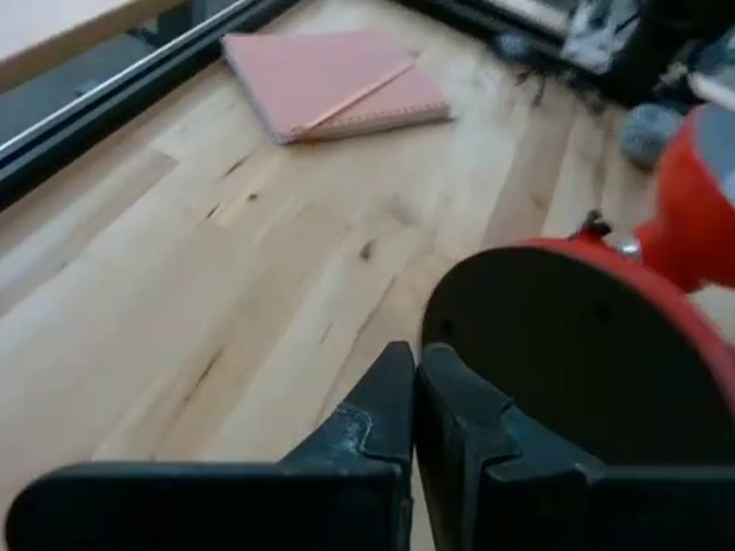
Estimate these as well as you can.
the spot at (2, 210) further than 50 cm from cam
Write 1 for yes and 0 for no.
0

